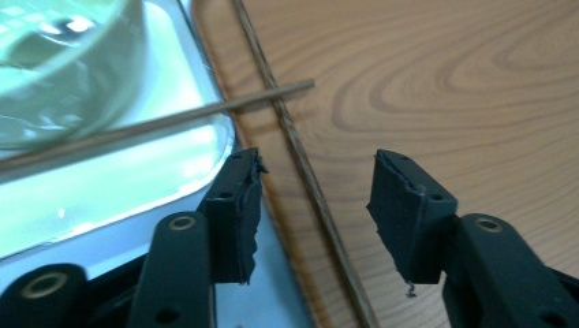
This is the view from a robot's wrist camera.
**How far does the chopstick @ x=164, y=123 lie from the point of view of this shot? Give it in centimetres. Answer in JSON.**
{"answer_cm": 13.5}

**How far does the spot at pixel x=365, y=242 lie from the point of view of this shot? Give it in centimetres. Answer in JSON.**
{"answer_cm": 14.2}

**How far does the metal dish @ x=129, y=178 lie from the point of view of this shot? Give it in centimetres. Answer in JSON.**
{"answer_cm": 14.6}

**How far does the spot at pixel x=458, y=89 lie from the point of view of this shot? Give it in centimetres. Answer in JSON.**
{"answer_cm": 18.1}

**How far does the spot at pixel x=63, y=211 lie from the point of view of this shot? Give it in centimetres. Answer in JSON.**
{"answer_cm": 13.7}

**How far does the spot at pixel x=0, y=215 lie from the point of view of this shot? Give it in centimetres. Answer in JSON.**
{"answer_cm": 13.4}

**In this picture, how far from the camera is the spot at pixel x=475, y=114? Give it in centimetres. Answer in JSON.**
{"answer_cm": 17.5}

